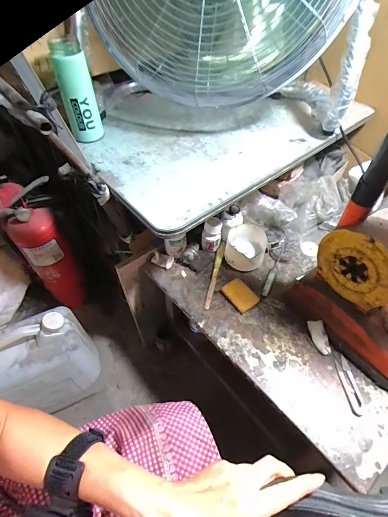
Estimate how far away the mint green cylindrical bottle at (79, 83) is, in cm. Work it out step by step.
Edge pixels: (61, 38), (90, 143)
Real size ~ 22.0 cm
Apparent size = sqrt((90 - 61)**2 + (143 - 38)**2) = 109 px
Focal length ~ 300 px
Distance = focal length * real size / apparent size = 300 * 22.0 / 109 = 60.6 cm
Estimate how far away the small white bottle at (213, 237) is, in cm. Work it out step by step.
Edge pixels: (213, 217), (209, 252)
Real size ~ 8.2 cm
Apparent size = sqrt((213 - 209)**2 + (252 - 217)**2) = 35 px
Distance = focal length * real size / apparent size = 300 * 8.2 / 35 = 70.3 cm
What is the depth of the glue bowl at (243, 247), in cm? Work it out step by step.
Edge pixels: (245, 223), (245, 272)
Real size ~ 11.0 cm
Apparent size = 272 - 223 = 49 px
Distance = focal length * real size / apparent size = 300 * 11.0 / 49 = 67.3 cm
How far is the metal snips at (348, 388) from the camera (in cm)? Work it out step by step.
Edge pixels: (335, 350), (359, 417)
Real size ~ 12.2 cm
Apparent size = sqrt((359 - 335)**2 + (417 - 350)**2) = 71 px
Distance = focal length * real size / apparent size = 300 * 12.2 / 71 = 51.5 cm
